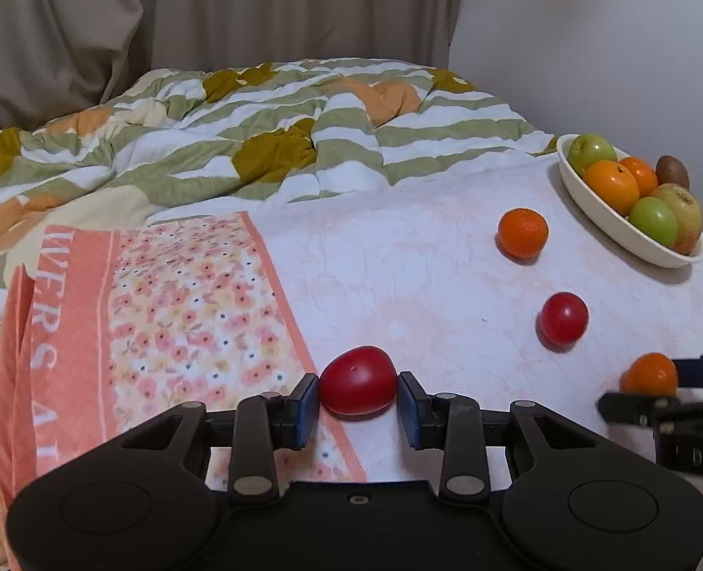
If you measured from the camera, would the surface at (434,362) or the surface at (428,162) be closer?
The surface at (434,362), by the look of it.
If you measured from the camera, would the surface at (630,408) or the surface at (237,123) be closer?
The surface at (630,408), by the look of it.
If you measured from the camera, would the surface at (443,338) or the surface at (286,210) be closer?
The surface at (443,338), by the look of it.
